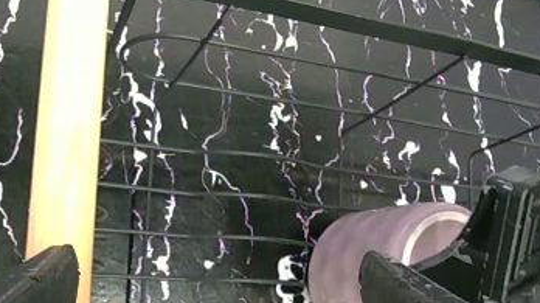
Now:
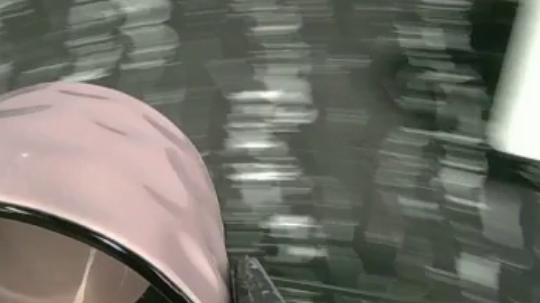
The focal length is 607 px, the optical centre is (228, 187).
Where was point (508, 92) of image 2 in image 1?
out of view
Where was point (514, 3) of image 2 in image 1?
out of view
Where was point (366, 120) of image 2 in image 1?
out of view
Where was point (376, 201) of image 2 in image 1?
out of view
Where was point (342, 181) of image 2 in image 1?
out of view
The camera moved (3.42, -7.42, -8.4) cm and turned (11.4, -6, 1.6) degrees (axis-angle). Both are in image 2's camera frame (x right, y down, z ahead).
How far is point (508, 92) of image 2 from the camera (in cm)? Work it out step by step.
In image 1: out of view, so can't triangulate
Depth ≈ 58.9 cm
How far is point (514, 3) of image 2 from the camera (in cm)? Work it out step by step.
In image 1: out of view, so can't triangulate
Depth ≈ 74.3 cm
